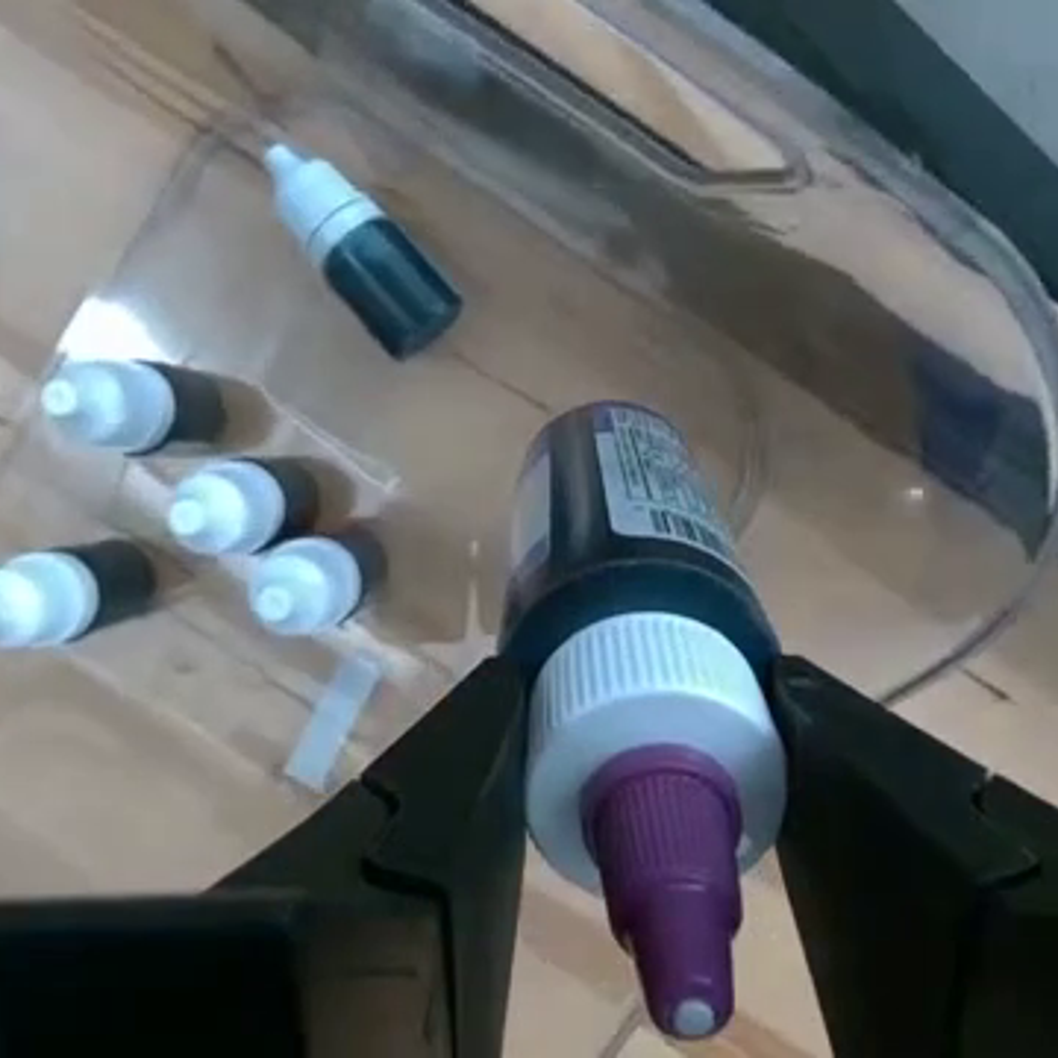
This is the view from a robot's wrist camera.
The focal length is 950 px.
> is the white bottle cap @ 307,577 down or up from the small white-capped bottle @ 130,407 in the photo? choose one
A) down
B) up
A
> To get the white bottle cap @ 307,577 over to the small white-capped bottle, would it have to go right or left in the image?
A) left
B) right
A
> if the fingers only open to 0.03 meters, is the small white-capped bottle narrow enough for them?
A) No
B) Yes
B
